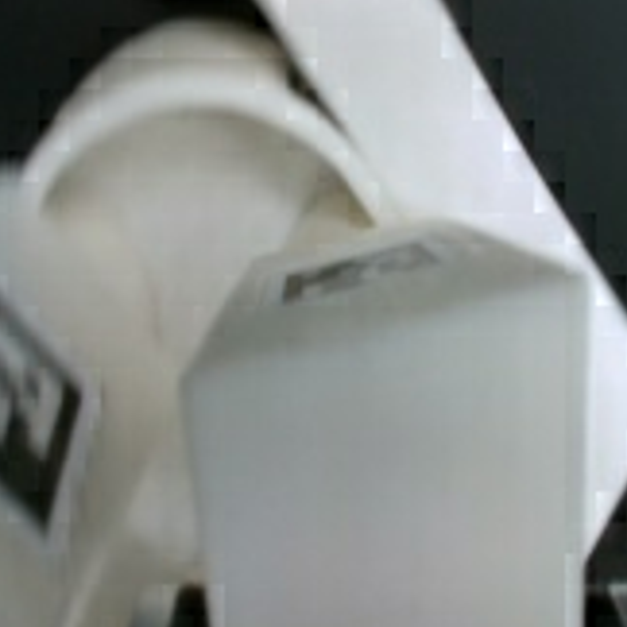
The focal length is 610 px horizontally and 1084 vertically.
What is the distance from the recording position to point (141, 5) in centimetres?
13.1

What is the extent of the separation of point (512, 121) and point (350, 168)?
0.05m

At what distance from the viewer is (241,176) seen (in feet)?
0.43

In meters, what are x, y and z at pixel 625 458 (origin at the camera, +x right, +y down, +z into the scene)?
(0.068, 0.018, 0.131)

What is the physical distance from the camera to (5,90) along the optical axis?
13.4cm

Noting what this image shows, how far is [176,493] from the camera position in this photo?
0.432ft

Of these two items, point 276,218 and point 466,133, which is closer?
point 466,133

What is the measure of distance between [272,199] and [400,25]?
1.57 inches

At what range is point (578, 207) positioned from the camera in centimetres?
14.7

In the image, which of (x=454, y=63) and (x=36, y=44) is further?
(x=36, y=44)

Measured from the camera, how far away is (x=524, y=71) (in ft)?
0.46

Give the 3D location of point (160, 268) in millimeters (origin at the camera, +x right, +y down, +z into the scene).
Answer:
(-33, -5, 134)

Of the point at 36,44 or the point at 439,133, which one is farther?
the point at 36,44

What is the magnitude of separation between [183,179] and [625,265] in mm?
109

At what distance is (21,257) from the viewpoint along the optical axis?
0.351 feet

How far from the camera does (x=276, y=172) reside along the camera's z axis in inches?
5.21

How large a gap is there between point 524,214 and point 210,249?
0.07 m

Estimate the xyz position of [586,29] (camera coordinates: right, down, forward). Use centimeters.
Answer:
(6.3, -3.7, 13.8)

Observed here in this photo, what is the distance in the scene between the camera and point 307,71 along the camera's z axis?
10.8 cm

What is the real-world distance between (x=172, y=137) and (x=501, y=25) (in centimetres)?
7.4
